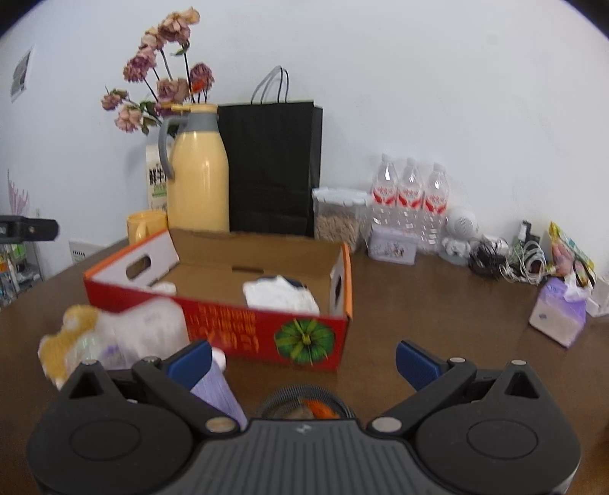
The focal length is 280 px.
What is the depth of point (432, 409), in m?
0.061
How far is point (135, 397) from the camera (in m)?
0.076
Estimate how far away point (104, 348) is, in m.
0.191
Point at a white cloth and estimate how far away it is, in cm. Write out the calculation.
Location: (276, 294)
Edge pixels: (243, 289), (313, 296)
Apparent span = sqrt((313 - 243)^2 + (296 - 289)^2) = 70 px
True span ≈ 8.6 cm
Depth = focal length * true span / apparent span = 280 * 8.6 / 70 = 34.4 cm
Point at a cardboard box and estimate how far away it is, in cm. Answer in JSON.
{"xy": [208, 267], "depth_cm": 49.5}
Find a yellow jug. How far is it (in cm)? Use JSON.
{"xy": [197, 167], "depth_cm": 49.9}
